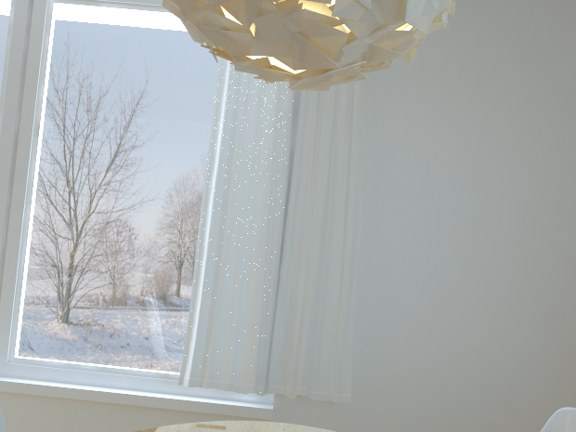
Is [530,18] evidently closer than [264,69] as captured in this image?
No

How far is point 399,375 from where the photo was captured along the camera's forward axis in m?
3.83

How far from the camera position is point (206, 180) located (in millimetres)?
3851

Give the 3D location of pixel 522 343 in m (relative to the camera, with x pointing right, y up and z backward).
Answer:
(1.08, -0.59, -3.84)

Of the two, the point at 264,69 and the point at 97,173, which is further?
the point at 97,173

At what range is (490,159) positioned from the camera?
3.88m

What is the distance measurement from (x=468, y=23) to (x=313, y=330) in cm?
161

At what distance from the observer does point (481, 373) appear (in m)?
3.83

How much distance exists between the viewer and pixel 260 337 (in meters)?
3.70

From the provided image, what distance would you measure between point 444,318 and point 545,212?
68cm

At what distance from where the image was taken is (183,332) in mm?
3929

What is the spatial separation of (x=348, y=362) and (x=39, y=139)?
183 cm

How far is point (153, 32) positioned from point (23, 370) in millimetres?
1742

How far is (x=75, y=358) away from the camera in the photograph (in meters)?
3.93

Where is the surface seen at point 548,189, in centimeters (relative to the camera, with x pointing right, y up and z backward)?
(121, 12, -387)

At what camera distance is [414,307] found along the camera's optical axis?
12.6 feet

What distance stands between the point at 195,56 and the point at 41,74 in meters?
0.76

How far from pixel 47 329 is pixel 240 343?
0.96m

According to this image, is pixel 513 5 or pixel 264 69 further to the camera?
pixel 513 5

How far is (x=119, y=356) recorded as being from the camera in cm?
392

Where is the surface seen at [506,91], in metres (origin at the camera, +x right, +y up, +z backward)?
(1.02, 0.58, -3.89)
